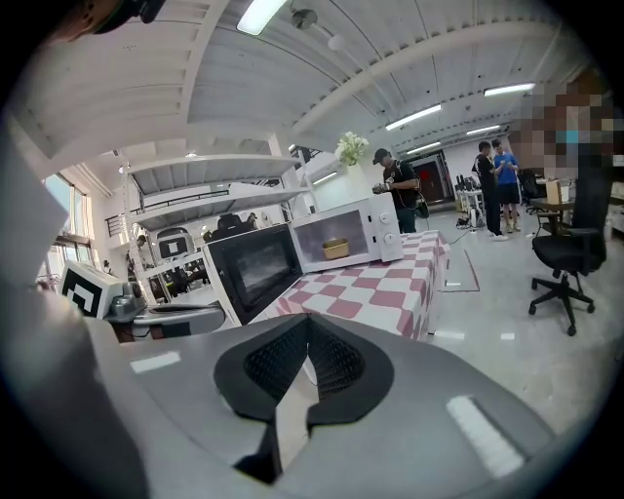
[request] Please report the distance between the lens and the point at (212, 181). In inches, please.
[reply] 61.7 in.
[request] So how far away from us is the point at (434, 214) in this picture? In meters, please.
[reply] 4.186 m.
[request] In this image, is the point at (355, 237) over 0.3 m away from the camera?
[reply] Yep.
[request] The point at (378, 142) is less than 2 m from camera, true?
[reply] Nope.
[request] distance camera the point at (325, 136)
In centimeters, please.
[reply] 303.6 cm.
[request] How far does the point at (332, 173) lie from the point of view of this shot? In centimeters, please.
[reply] 484.2 cm.
